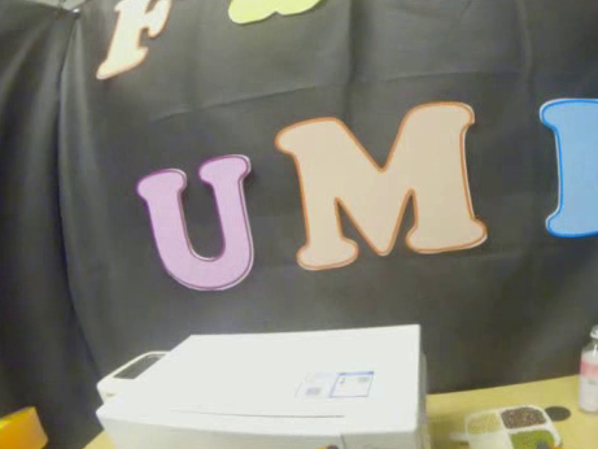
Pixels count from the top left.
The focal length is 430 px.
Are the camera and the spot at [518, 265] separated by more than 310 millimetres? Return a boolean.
true
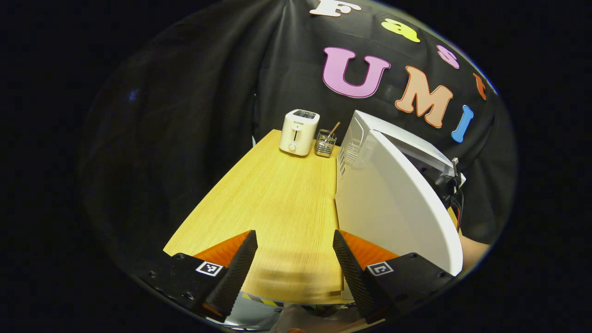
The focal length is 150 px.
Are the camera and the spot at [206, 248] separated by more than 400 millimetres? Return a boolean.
false
